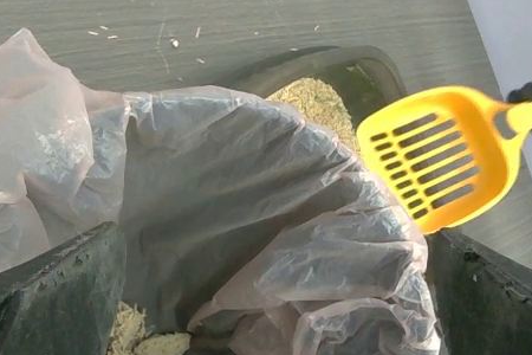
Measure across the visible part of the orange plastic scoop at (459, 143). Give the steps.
True size ≈ 10.2 cm
Edge pixels: (417, 94), (503, 194)
Size in pixels = sqrt((503 - 417)^2 + (194 - 94)^2) = 132 px
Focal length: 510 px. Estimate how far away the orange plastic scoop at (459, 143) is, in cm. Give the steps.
Depth = focal length * true size / size in pixels = 510 * 10.2 / 132 = 39.4 cm
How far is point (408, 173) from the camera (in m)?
0.40
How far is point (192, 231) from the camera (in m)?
0.32
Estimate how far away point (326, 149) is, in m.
0.25
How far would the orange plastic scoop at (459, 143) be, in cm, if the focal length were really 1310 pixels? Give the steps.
Depth = focal length * true size / size in pixels = 1310 * 10.2 / 132 = 101.2 cm
